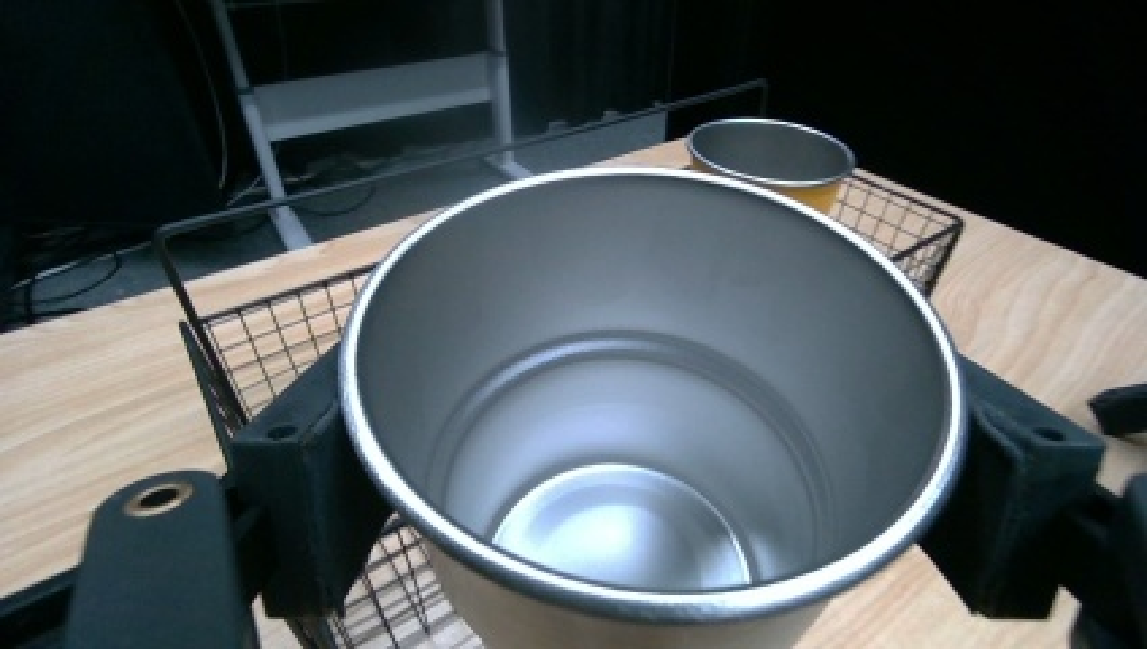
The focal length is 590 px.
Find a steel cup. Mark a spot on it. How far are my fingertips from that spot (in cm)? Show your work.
Where the fingertips would meet: pixel (623, 363), depth ~ 11.4 cm
Steel cup: pixel (650, 406), depth ~ 13.1 cm
Forward = object depth - fingertip depth = 13.1 - 11.4 = 1.7 cm
Right of the fingertips ~ 0.8 cm
Down from the fingertips ~ 1.1 cm
Distance = sqrt(forward**2 + right**2 + down**2) = sqrt(1.7**2 + 0.8**2 + 1.1**2) = 2.2 cm
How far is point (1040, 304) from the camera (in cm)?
40.1
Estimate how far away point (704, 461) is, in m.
0.134
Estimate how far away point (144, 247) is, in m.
1.627
